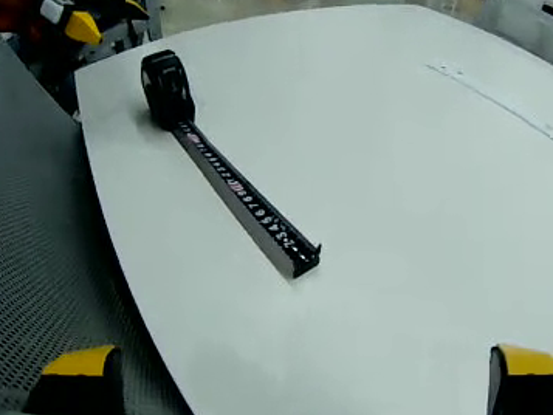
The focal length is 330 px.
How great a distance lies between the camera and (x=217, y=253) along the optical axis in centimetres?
25.7

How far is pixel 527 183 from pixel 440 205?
145 mm

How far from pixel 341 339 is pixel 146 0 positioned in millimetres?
1202

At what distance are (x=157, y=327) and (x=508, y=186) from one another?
1.236 ft

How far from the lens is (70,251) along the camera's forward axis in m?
0.24

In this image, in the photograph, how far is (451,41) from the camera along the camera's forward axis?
0.68 meters

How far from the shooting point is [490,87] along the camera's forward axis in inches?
19.23

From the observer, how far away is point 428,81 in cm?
48.3

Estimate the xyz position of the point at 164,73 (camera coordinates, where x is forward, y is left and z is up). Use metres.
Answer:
(0.344, 0.133, 0.154)

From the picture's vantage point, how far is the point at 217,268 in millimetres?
247

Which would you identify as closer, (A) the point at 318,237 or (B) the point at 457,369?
(B) the point at 457,369

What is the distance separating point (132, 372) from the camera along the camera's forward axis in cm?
18.5

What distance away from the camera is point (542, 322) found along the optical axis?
0.633 ft

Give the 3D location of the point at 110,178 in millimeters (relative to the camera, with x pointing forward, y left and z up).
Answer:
(322, 180, 30)

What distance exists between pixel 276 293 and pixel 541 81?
0.81 meters

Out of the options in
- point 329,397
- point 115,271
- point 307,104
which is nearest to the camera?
point 329,397

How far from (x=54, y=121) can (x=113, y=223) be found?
0.703 feet

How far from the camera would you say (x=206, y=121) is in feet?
1.28

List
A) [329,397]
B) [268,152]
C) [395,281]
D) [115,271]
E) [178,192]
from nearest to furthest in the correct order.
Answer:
[329,397], [395,281], [115,271], [178,192], [268,152]

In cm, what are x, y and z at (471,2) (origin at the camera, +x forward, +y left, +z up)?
(434.3, -349.3, 379.5)

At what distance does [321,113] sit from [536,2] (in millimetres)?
6040

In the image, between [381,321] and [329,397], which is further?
[381,321]

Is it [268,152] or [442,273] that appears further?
[268,152]
